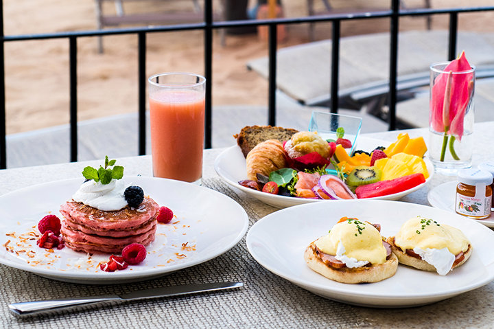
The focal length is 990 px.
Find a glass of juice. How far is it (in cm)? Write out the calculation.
Location: (177, 126)
Edge pixels: (175, 72), (178, 179)
Size in the image = sqrt((178 - 175)**2 + (179 - 72)**2) = 107 px
Actual size ~ 13.4 cm
Distance from the camera = focal length * actual size / size in the image = 990 * 13.4 / 107 = 124.0 cm
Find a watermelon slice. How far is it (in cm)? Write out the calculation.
Location: (390, 186)
Edge pixels: (355, 194), (425, 178)
Size in the image = sqrt((425 - 355)**2 + (194 - 178)**2) = 72 px
Actual size ~ 8.5 cm
Distance from the camera = focal length * actual size / size in the image = 990 * 8.5 / 72 = 116.9 cm
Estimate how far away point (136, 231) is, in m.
1.030
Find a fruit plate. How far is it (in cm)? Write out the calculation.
Location: (239, 173)
Edge pixels: (220, 175), (432, 173)
Size in the image = sqrt((432 - 220)**2 + (175 - 173)**2) = 212 px
Actual size ~ 27.3 cm
Distance from the camera = focal length * actual size / size in the image = 990 * 27.3 / 212 = 127.5 cm
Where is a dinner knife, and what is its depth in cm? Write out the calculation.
Location: (122, 297)
Edge pixels: (11, 309), (241, 282)
Size in the image = sqrt((241 - 11)**2 + (309 - 282)**2) = 232 px
Actual size ~ 22.4 cm
Distance from the camera = focal length * actual size / size in the image = 990 * 22.4 / 232 = 95.6 cm
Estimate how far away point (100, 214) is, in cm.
102.8
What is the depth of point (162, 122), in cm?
123.0
